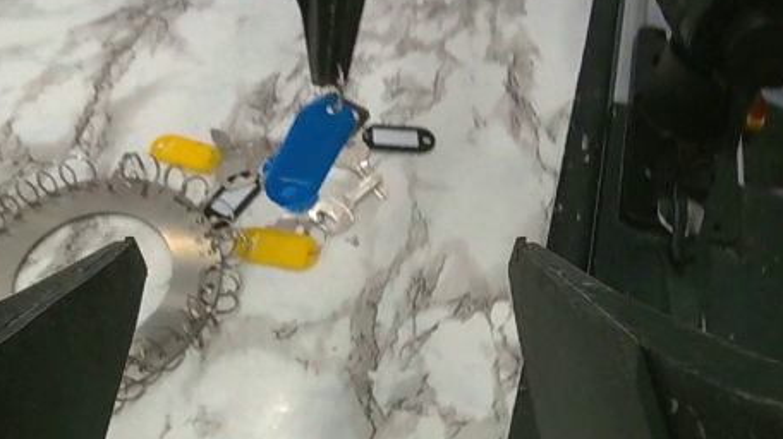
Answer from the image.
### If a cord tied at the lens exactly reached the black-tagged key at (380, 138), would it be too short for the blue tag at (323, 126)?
No

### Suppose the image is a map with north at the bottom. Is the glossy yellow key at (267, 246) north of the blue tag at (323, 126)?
Yes

